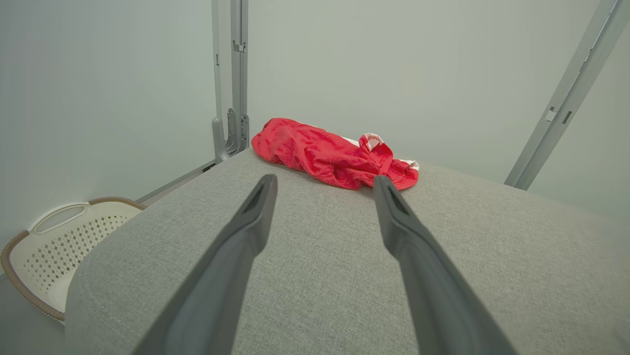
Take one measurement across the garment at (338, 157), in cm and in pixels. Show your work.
Real size: about 30.5 cm
Edges: (251, 142), (418, 171)
Apparent size = sqrt((418 - 251)^2 + (171 - 142)^2) = 169 px
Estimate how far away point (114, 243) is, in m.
0.264
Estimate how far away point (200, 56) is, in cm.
75.0
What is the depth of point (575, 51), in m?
0.557
